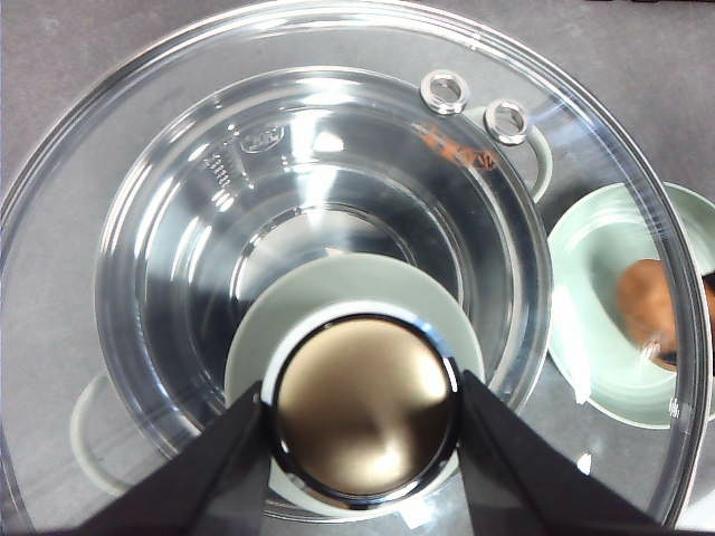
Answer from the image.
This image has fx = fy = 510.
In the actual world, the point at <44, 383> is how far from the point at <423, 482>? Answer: 33.5 centimetres
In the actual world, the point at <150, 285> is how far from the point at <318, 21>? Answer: 16.0 centimetres
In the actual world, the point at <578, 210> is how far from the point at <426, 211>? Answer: 17.5 centimetres
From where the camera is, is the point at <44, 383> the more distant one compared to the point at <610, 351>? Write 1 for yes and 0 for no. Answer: 0
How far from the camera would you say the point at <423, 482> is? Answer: 11.0 centimetres
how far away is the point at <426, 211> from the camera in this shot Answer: 31.2 centimetres
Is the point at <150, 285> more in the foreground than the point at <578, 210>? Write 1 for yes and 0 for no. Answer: 1
